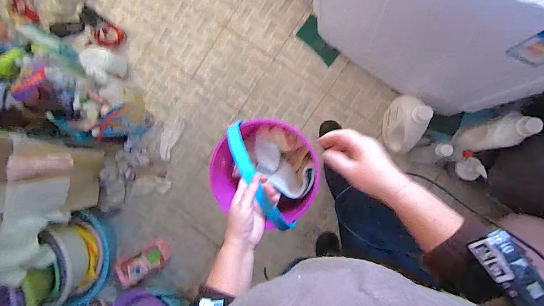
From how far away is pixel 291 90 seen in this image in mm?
1240

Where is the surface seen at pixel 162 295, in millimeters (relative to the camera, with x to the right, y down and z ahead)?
(-508, 656, 1241)

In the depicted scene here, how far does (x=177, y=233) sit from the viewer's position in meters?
1.311

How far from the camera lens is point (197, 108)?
1284mm

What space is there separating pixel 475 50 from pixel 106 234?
5.212 feet

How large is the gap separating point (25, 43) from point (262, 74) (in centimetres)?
107.9

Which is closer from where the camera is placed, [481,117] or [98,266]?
[481,117]

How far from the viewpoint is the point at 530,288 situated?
242 mm

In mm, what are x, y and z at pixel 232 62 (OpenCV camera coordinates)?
(-186, -429, 1271)

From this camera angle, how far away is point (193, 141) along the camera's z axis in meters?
1.302

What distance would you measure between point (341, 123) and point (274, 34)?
0.514 m

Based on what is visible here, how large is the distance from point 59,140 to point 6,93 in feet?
0.875

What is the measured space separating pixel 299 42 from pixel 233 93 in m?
0.381

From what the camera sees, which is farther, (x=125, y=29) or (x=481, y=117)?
(x=125, y=29)

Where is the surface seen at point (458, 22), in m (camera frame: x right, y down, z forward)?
(0.557, -0.388, 0.800)

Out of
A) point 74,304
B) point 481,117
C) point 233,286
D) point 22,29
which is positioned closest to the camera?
point 233,286

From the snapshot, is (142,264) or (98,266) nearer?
(98,266)

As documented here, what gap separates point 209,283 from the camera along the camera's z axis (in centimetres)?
42.1

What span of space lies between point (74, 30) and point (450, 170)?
73.53 inches

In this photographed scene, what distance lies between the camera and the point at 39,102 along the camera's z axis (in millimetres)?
1098

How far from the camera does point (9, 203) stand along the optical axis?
2.690ft

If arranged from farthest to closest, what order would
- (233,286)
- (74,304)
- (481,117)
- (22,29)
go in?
(22,29), (74,304), (481,117), (233,286)

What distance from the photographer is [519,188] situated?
952 mm
